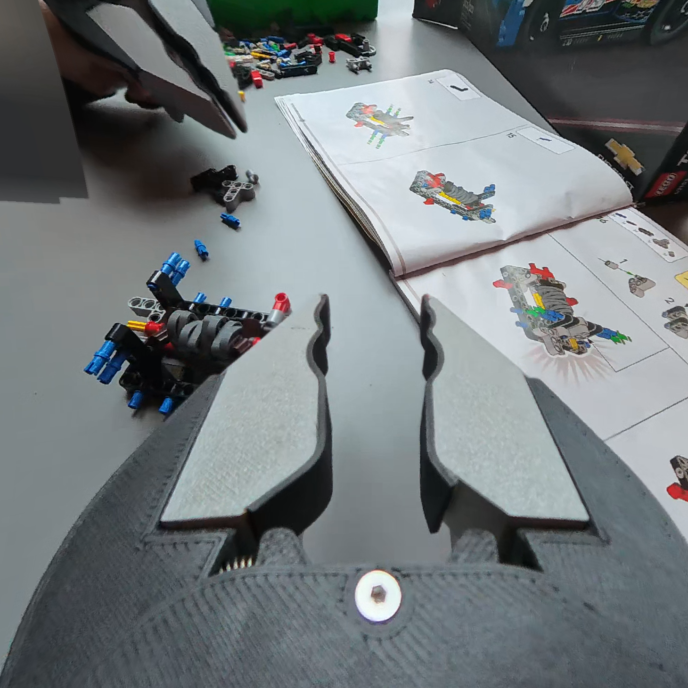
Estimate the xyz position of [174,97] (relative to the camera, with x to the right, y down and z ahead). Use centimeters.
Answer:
(-11.0, -16.4, 25.9)

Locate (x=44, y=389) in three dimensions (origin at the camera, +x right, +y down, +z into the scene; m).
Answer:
(-0.147, 0.022, 0.205)

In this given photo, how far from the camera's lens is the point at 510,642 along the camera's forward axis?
45mm

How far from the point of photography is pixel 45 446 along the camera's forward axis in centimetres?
18.8

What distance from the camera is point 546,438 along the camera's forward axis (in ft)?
0.244

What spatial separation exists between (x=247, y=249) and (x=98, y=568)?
0.719 ft

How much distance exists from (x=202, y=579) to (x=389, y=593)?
27mm

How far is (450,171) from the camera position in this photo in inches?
11.32

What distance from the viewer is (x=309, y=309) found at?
123 mm

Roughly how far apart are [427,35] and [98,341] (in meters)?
0.514

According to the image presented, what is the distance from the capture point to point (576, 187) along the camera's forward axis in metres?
0.254

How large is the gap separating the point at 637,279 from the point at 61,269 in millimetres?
357

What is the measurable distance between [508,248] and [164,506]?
0.238 meters

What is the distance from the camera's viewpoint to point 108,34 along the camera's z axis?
0.244 meters

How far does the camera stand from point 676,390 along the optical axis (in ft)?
0.578

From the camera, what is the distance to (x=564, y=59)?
0.989 ft

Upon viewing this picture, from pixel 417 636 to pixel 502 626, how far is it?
0.011m

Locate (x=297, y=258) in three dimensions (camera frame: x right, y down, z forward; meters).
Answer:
(-0.028, -0.057, 0.249)
